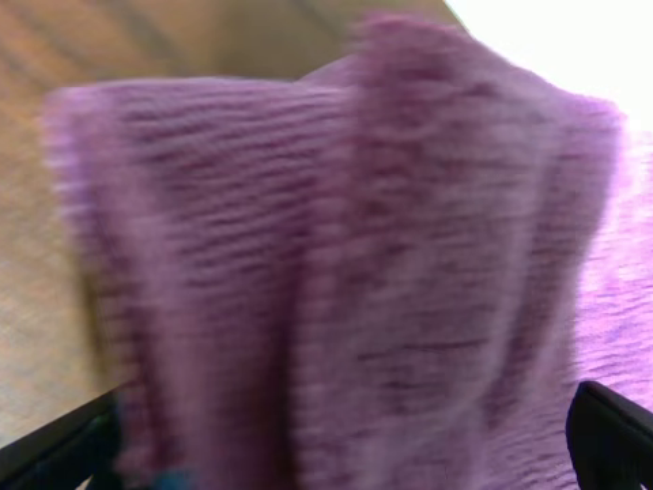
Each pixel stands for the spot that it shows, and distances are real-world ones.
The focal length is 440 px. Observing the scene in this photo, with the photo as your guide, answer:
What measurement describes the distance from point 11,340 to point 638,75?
369mm

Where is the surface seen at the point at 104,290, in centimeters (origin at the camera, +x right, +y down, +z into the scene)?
(-7.2, 1.5, 14.9)

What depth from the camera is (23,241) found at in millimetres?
139

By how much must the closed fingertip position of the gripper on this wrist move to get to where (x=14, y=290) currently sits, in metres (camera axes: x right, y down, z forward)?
(-0.099, -0.020, 0.043)

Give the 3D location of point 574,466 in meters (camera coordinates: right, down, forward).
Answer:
(0.052, 0.047, 0.088)

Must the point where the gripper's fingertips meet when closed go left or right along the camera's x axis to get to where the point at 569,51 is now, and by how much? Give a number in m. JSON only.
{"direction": "right", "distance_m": 0.154}

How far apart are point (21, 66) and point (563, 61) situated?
0.292 metres

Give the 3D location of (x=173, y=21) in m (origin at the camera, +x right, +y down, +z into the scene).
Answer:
(-0.053, -0.079, 0.159)

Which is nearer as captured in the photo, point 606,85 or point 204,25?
point 204,25

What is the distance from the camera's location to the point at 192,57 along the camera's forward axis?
0.532ft

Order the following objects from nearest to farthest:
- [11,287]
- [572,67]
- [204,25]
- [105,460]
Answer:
[105,460] → [11,287] → [204,25] → [572,67]

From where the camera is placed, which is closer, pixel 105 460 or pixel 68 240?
pixel 105 460

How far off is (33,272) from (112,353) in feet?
0.112

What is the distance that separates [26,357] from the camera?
0.457ft

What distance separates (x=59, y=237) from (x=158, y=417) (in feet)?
0.251

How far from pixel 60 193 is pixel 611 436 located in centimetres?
15.8

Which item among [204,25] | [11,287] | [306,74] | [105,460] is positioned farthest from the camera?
[306,74]

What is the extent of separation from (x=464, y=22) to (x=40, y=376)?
24.7 cm

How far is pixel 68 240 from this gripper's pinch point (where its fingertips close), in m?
0.106

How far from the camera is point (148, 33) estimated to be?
155 millimetres

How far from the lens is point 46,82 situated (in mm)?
141

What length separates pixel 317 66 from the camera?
7.34 inches

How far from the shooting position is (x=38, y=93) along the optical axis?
14.0 cm

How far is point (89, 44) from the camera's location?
5.78 inches

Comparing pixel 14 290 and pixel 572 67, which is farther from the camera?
pixel 572 67

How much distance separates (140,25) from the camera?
0.154 metres
